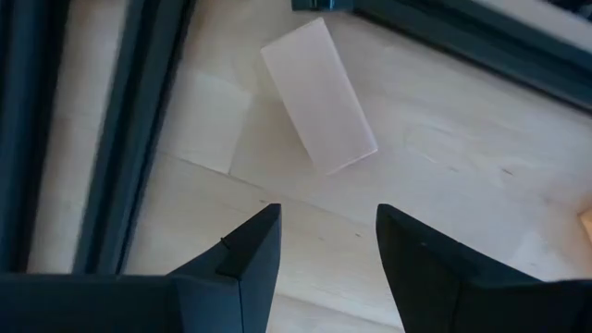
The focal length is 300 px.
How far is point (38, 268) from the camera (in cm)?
17.6
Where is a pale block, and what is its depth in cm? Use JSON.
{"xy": [301, 56], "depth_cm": 13.0}
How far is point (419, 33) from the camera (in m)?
0.144
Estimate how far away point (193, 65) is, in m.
0.153
